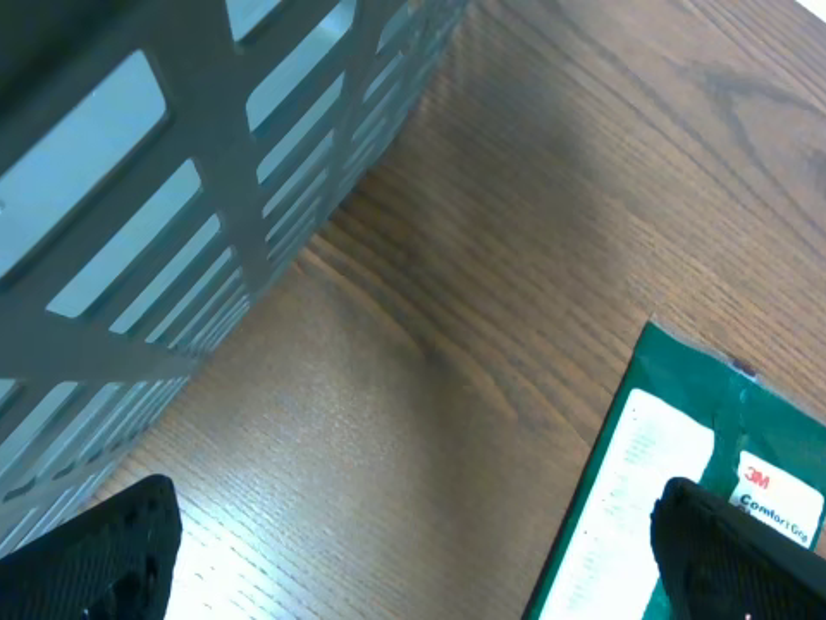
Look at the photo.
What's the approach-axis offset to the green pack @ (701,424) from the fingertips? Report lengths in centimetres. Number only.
17.6

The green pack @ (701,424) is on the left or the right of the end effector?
right

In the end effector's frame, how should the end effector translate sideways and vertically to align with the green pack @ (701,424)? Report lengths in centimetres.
right: 15.9, then down: 11.7

